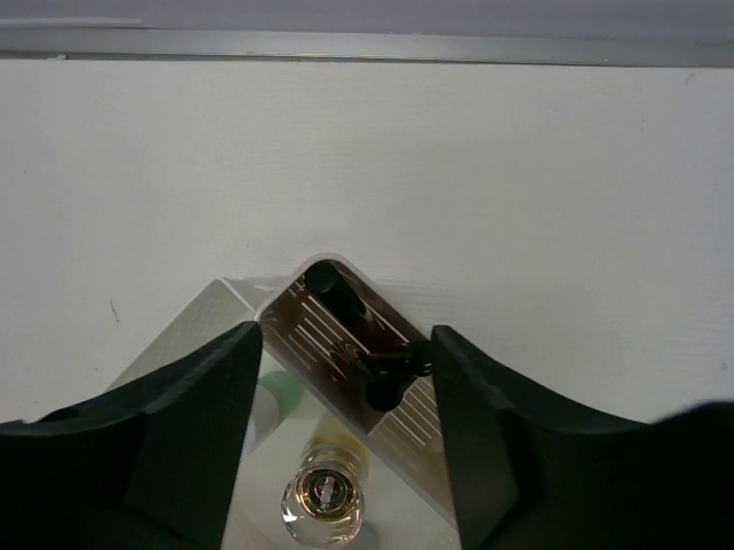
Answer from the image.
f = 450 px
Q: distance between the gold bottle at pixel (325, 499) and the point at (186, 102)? roughly 11.3 inches
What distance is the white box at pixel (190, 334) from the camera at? roughly 9.0 inches
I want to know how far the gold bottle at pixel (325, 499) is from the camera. roughly 7.9 inches
